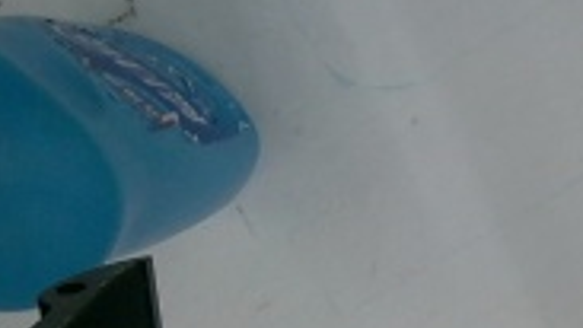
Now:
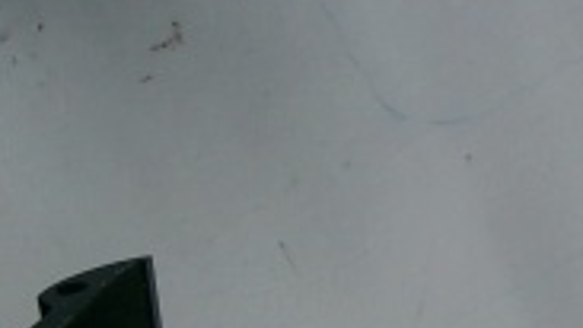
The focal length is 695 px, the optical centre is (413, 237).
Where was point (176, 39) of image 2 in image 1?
[131, 13]
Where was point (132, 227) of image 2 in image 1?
hidden
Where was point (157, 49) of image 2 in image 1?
[113, 23]
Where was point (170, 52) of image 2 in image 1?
[125, 26]
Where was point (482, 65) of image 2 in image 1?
[425, 32]
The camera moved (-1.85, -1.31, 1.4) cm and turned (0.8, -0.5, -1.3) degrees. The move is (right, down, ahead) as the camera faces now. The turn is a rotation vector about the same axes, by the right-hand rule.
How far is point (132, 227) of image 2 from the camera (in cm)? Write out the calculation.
Same point in image 1: hidden, so can't triangulate
Depth ≈ 28.6 cm
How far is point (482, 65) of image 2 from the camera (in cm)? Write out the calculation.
Same point in image 1: (425, 32)
Lens distortion: small
Without the rotation = (425, 32) rotated by (-0.8, 0.5, 1.3) degrees = (436, 43)
Shift in x = 436 - 482 = -46 px
Pixels from centre = 436 - 413 = 23 px
Depth = (focal length · move right - pixels from centre · move ahead) / shift = (695 · (-1.85) - 23 · 1.4) / (-46) = (-1285.75 - 32.2) / (-46) = -1317.95 / (-46) = 28.7 cm
